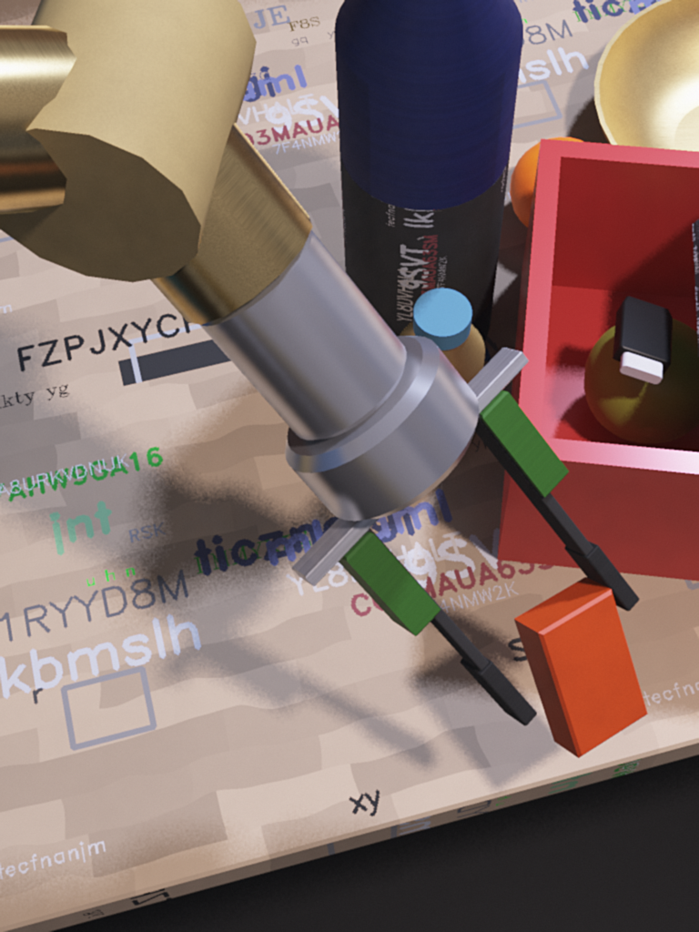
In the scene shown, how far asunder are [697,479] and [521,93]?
0.380 meters

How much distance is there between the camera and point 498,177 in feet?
2.242

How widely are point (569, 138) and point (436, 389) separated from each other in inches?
15.15

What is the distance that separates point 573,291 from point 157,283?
1.360 ft

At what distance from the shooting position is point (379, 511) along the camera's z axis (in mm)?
510

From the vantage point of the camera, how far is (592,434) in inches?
30.98

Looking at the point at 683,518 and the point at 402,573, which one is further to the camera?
the point at 683,518

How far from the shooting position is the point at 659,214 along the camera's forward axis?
0.767m

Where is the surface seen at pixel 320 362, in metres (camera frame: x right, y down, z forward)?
(-0.010, -0.037, 0.485)

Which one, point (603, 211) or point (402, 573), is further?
point (603, 211)

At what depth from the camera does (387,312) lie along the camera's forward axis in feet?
2.501

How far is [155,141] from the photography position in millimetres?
418

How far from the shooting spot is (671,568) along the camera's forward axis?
735mm

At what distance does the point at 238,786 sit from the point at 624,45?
53.5cm

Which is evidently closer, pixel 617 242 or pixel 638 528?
pixel 638 528

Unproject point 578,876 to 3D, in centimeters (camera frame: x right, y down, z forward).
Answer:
(22.8, 40.8, 134.6)

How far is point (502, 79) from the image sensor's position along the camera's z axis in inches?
24.33
